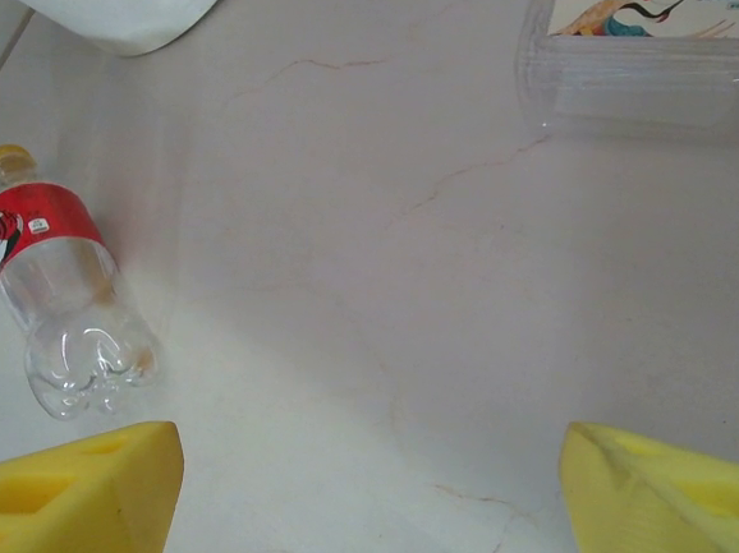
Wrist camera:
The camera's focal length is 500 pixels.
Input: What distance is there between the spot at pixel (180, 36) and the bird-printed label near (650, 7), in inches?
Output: About 14.3 inches, straight-line.
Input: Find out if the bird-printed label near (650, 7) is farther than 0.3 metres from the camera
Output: no
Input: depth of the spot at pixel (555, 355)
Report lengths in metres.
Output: The spot at pixel (555, 355) sits about 0.231 metres away.
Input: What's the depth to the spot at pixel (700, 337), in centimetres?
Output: I'd estimate 21.0 centimetres.
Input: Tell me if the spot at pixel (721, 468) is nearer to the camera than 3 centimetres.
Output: no
